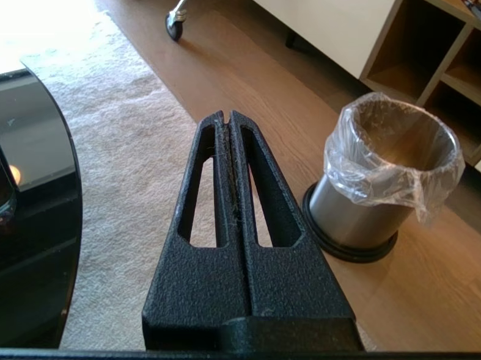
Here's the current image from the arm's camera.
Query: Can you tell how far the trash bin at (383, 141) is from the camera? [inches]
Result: approximately 34.4 in
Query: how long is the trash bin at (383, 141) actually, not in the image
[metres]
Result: approximately 0.366 m
